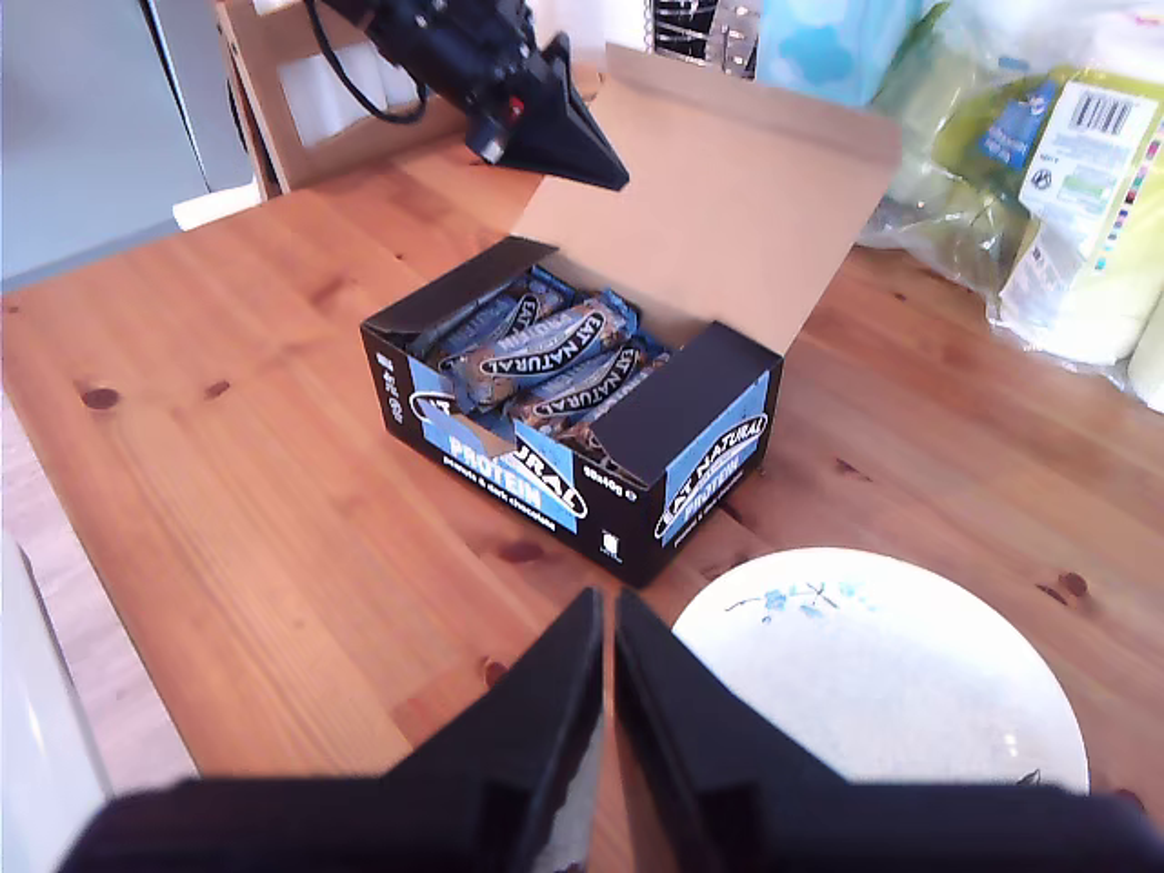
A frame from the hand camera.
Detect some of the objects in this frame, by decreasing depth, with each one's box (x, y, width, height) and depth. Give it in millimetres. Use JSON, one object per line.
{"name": "wooden chair", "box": [216, 0, 250, 200], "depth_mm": 804}
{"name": "blue snack bar", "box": [424, 276, 151, 95], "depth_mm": 557}
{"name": "clear plastic bag", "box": [860, 0, 304, 407], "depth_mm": 553}
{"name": "black cardboard box", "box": [362, 47, 538, 539], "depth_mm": 541}
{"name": "blue snack bar", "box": [447, 289, 191, 122], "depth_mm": 508}
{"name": "blue snack bar", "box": [506, 338, 141, 98], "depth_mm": 502}
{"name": "blue snack bar", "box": [560, 351, 109, 111], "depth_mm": 452}
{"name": "white plate", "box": [675, 547, 413, 246], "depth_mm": 435}
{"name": "white plate", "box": [0, 535, 107, 338], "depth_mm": 407}

